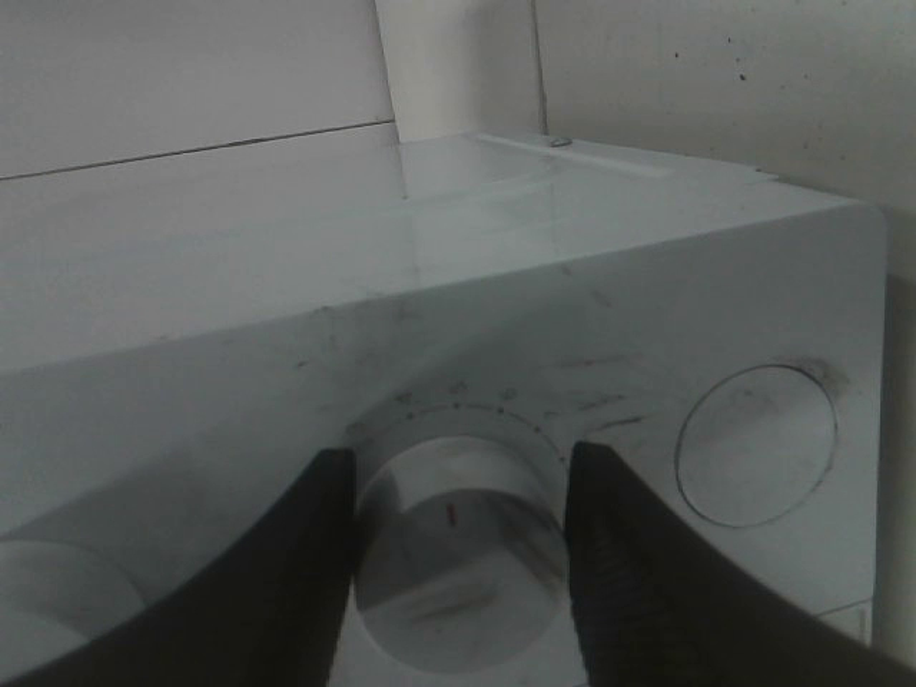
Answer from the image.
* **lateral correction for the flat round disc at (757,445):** right
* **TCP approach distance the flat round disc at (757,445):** 22 mm
